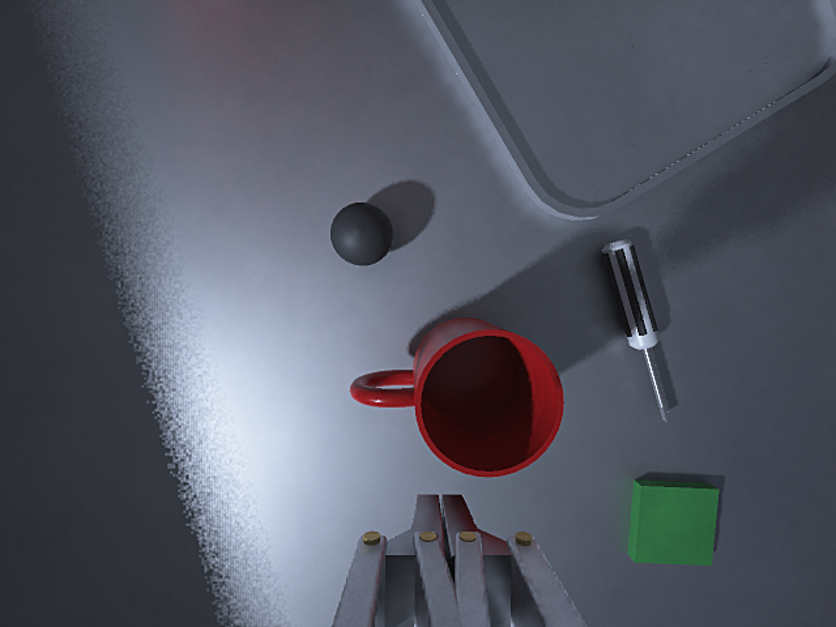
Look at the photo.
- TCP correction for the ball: Left by 39 mm, then up by 117 mm.
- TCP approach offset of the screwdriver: 132 mm.
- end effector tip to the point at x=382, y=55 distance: 283 mm.
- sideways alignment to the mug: Right by 34 mm.
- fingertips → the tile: 240 mm.
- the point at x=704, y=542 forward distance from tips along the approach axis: 149 mm.
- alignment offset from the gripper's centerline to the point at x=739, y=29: Right by 210 mm, then up by 261 mm.
